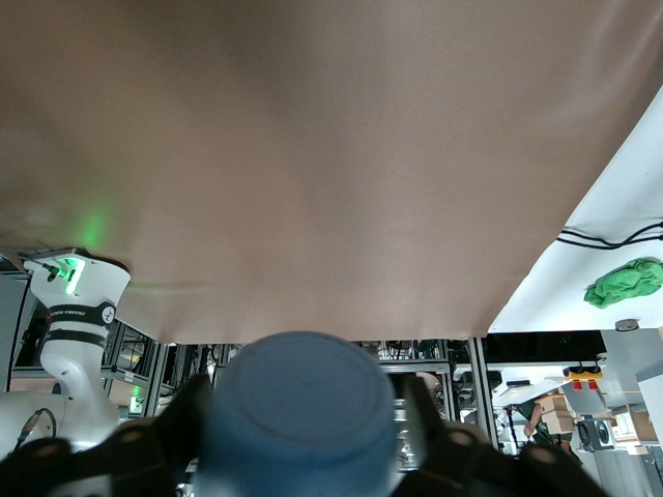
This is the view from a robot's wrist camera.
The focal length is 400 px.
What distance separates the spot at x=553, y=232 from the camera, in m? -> 0.784 meters
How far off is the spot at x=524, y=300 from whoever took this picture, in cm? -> 112.1 centimeters
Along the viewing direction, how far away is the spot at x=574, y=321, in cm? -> 128.3 centimeters
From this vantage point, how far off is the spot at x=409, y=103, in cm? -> 50.1 centimeters
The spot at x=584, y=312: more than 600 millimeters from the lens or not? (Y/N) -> Y
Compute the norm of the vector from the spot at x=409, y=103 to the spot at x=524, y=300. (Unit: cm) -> 82.5 centimeters
